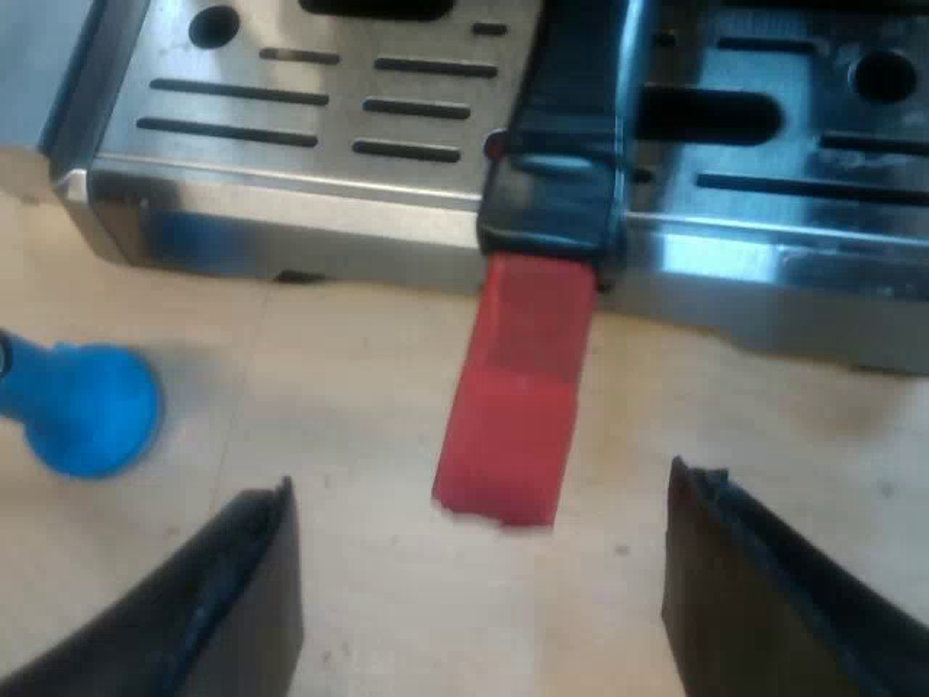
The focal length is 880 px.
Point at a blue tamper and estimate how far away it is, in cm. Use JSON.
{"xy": [73, 407], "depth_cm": 30.4}
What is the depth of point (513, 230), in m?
0.158
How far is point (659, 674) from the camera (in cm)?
27.8
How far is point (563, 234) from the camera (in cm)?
15.6
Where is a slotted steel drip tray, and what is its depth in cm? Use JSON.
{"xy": [291, 109], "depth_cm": 29.6}
